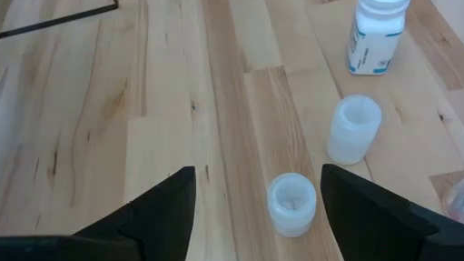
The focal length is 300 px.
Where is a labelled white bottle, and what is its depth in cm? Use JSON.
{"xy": [376, 23], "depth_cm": 24.1}
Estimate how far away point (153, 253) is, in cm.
6.6
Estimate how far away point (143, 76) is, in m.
0.34
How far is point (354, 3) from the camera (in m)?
0.34
